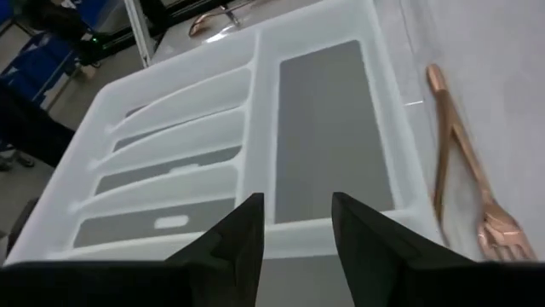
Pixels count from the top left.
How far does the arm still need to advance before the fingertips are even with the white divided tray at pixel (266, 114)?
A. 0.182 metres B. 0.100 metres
A.
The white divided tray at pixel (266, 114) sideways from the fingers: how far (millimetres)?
Left by 18 millimetres.
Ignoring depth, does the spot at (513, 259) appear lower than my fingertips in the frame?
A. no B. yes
B.
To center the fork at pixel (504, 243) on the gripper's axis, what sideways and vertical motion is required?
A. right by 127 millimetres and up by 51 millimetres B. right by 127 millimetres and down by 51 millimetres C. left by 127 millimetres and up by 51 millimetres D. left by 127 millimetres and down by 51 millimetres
B.
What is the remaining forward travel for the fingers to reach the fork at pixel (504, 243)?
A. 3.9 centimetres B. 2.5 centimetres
A.
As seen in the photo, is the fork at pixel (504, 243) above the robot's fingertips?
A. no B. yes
A.
